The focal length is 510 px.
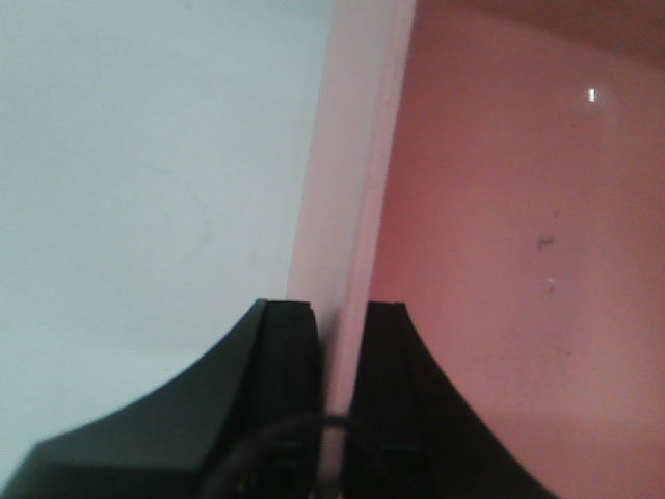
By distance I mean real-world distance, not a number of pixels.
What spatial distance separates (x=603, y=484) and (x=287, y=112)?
0.219 metres

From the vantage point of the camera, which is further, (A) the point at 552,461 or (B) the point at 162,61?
(B) the point at 162,61

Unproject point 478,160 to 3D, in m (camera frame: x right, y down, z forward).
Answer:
(0.067, -0.028, 0.220)

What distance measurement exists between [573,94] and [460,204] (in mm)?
71

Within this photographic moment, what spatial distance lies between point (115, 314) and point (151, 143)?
0.082 metres

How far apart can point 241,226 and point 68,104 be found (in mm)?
98

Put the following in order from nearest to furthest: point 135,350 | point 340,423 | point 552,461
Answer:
point 340,423 → point 552,461 → point 135,350

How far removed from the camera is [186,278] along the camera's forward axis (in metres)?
0.250

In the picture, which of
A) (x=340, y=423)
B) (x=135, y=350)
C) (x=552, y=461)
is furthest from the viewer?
(x=135, y=350)

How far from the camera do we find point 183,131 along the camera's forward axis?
0.254m

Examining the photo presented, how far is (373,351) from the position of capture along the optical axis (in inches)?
3.68

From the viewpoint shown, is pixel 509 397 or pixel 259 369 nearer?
pixel 259 369

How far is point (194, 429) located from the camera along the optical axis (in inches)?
2.55

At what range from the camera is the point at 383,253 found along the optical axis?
0.716 ft

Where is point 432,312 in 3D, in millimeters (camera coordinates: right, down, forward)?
(48, 36, 218)

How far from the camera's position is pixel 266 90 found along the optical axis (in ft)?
0.877

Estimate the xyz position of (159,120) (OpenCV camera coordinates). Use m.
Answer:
(-0.078, -0.052, 0.251)

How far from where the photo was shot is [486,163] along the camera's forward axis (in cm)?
22.0

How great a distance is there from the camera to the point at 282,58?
0.271 m

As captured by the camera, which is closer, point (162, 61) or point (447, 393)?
point (447, 393)

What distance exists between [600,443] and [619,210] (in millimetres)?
99

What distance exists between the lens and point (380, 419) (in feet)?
0.248

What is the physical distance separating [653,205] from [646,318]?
51mm
